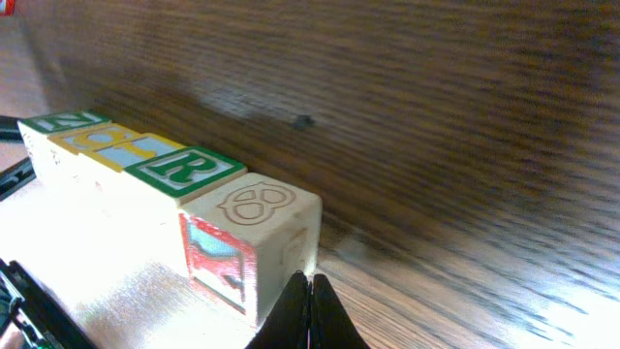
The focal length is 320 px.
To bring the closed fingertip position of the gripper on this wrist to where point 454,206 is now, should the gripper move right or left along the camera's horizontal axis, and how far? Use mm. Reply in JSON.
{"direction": "right", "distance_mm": 36}

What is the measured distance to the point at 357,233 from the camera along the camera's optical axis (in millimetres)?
94

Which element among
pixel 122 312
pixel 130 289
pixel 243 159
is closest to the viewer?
pixel 243 159

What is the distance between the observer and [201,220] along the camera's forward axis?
0.282 feet

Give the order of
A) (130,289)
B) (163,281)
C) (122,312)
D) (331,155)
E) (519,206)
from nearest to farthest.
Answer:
(519,206)
(331,155)
(163,281)
(130,289)
(122,312)

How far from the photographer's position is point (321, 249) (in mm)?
105

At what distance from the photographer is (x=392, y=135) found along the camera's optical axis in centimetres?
7.8

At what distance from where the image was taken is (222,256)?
0.086 m

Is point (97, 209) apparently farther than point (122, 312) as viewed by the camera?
No

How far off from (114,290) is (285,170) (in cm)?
22.9

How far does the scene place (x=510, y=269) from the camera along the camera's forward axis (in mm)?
73

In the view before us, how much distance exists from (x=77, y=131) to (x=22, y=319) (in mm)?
458

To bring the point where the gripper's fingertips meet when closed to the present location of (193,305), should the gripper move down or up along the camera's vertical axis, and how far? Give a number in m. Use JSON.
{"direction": "down", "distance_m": 0.040}

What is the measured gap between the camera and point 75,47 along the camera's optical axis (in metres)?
0.152

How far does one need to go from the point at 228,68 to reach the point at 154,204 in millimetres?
49

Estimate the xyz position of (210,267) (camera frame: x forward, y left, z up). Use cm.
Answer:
(9.1, 2.8, -2.7)

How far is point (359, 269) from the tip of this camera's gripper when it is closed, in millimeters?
18

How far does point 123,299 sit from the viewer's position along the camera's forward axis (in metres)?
0.244

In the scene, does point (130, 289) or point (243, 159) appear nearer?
point (243, 159)

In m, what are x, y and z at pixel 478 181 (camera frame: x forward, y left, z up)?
(0.070, -0.038, -0.002)

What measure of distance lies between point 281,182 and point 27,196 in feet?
1.102

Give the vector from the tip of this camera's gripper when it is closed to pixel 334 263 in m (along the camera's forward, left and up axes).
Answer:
(0.009, -0.009, 0.005)

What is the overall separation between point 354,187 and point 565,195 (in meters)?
0.047

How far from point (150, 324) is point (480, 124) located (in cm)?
25.3

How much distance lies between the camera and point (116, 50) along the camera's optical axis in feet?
0.437

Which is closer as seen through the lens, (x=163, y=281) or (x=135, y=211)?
(x=135, y=211)

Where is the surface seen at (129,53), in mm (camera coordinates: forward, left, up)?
(129, 73, 49)
